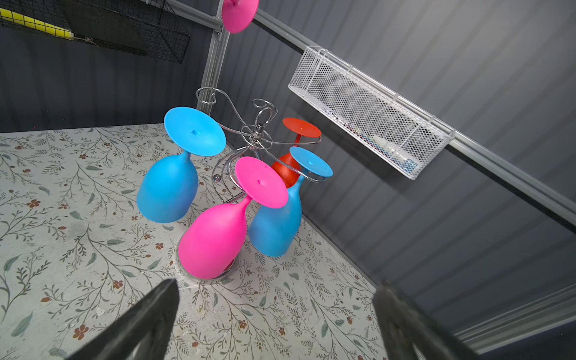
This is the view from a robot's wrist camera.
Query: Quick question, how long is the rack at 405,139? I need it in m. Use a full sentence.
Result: The estimate for the length of the rack at 405,139 is 0.380 m.
